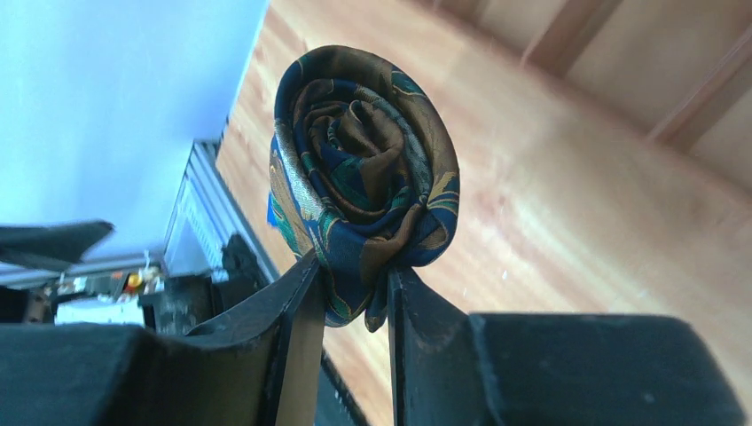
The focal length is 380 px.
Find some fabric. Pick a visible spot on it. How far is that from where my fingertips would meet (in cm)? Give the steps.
Where the fingertips would meet: pixel (356, 257), depth ≈ 14.9 cm
Fabric: pixel (364, 169), depth ≈ 13.0 cm
Ahead = object depth - fingertip depth = 13.0 - 14.9 = -1.9 cm
Right of the fingertips ≈ 0.3 cm
Down from the fingertips ≈ -3.2 cm
Distance = sqrt(ahead^2 + right^2 + down^2) = sqrt((-1.9)^2 + 0.3^2 + (-3.2)^2) = 3.7 cm
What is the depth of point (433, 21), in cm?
33.1
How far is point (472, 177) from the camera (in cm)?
31.4
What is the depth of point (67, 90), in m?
0.51
